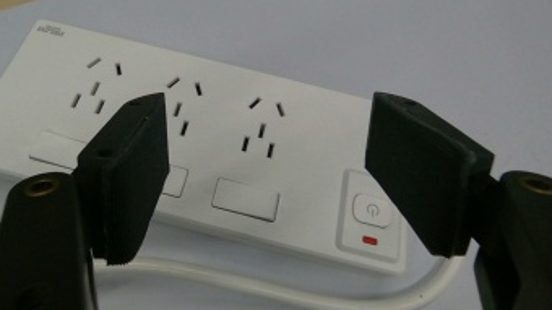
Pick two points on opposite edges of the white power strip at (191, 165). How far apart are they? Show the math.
Actual size ≈ 8.4 cm
Endpoints: (177, 223), (217, 63)
Size in the image = √((217 - 177)² + (223 - 63)²) = 165 px
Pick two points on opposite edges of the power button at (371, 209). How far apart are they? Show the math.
Actual size ≈ 1.9 cm
Endpoints: (352, 205), (392, 215)
Size in the image = √((392 - 352)² + (215 - 205)²) = 41 px
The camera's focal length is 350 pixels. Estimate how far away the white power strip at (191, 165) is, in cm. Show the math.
Depth = focal length × actual size / size in the image = 350 × 8.4 / 165 = 17.8 cm
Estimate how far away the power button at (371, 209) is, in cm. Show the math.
Depth = focal length × actual size / size in the image = 350 × 1.9 / 41 = 16.2 cm
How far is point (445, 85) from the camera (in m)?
0.23
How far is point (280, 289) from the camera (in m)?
0.15
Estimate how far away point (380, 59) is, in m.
0.23
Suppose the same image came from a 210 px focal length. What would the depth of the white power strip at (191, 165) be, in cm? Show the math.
Depth = focal length × actual size / size in the image = 210 × 8.4 / 165 = 10.7 cm
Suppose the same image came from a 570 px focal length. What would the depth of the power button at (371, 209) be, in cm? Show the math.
Depth = focal length × actual size / size in the image = 570 × 1.9 / 41 = 26.4 cm
